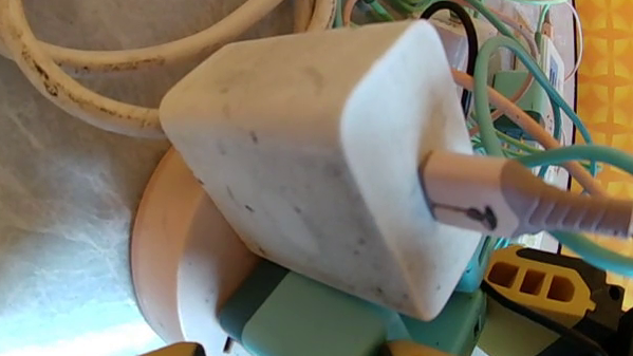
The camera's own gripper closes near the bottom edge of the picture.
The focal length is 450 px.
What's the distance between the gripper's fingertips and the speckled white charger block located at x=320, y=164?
About 2.1 inches.
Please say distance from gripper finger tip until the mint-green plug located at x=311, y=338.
Close to 0.2 inches.
